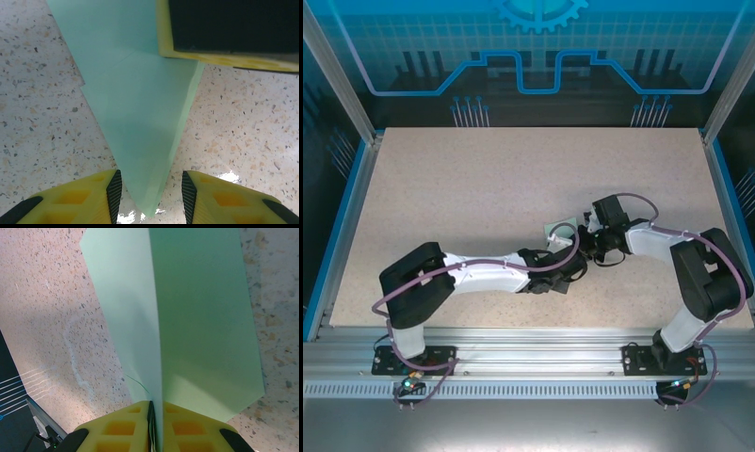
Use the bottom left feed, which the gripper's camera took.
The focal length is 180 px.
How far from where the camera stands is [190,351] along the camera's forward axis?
0.092m

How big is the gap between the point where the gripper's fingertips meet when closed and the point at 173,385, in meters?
0.020

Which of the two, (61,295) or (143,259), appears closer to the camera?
(143,259)

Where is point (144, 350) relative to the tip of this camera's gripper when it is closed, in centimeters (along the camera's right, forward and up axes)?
(-0.5, 2.3, 2.9)

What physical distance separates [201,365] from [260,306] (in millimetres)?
37

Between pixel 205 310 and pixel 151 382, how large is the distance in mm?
61

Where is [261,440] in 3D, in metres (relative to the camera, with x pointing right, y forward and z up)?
(0.055, 0.090, -0.049)

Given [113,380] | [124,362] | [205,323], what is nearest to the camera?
[205,323]

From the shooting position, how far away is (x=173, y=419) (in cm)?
6.9

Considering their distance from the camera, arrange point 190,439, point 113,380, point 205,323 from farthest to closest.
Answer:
point 113,380, point 205,323, point 190,439

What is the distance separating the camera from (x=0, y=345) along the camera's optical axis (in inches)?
23.38

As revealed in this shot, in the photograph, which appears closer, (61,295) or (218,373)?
(218,373)

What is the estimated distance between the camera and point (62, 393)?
30.5 centimetres

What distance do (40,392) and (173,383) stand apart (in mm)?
435

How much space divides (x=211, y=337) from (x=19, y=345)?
18.80 inches

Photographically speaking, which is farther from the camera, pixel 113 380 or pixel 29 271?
pixel 29 271

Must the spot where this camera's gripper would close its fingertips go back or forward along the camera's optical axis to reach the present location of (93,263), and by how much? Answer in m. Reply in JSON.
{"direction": "forward", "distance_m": 0.038}

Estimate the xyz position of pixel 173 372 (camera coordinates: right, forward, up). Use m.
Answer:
(0.013, 0.102, -0.017)

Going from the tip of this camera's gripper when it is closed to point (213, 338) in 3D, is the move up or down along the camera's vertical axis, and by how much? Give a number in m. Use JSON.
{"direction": "up", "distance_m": 0.036}

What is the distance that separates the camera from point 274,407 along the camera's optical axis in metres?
0.080

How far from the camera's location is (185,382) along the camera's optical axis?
0.327 ft

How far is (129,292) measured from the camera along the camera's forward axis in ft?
0.357

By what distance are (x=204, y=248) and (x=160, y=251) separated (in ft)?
0.073

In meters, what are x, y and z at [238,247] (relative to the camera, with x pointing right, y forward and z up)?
(0.033, 0.068, 0.035)

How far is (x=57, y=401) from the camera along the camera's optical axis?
1.131 ft

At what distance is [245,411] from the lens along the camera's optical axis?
0.091 meters

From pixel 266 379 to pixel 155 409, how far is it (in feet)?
0.165
